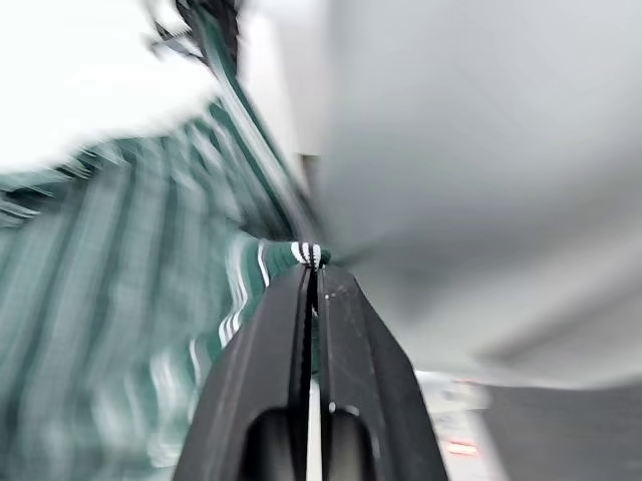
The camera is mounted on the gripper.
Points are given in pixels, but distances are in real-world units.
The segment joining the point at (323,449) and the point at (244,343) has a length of 25 mm.
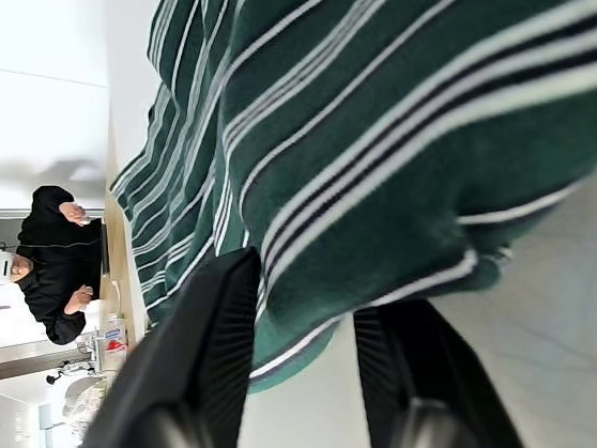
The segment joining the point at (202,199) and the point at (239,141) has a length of 96 mm.
